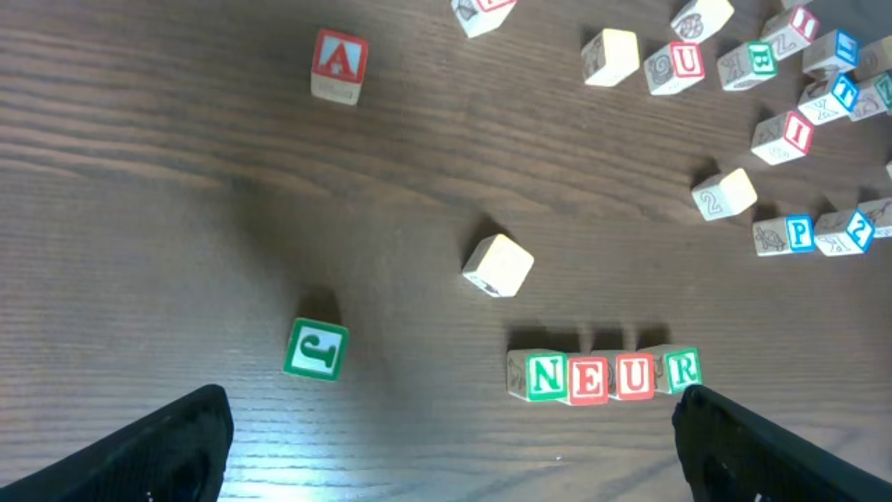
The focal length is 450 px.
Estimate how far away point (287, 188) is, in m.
0.283
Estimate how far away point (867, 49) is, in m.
0.456
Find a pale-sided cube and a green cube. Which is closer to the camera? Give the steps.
Pale-sided cube: at (611, 60), depth ≈ 33.5 cm
Green cube: at (317, 346), depth ≈ 25.0 cm
Depths: 25.0 < 33.5
Closer to the camera: green cube
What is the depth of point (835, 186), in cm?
43.9
